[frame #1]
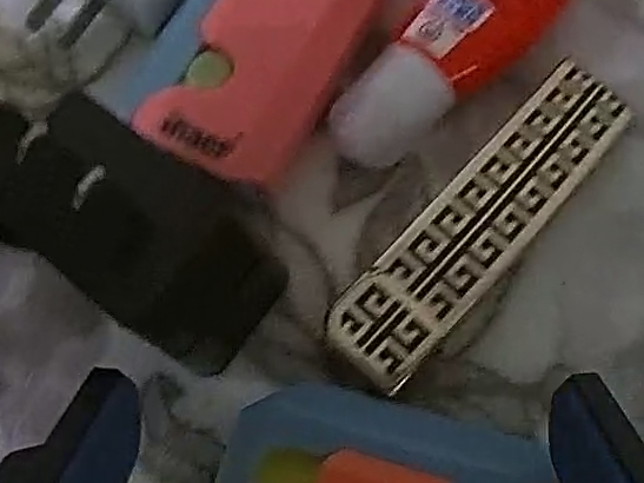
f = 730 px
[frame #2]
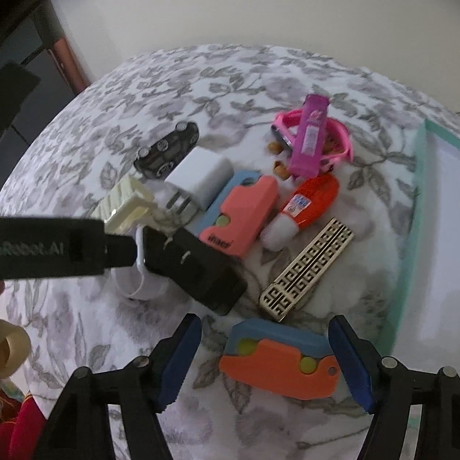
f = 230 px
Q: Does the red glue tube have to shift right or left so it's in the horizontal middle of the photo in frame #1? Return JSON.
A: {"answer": "left"}
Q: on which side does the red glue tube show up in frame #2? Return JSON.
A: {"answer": "right"}
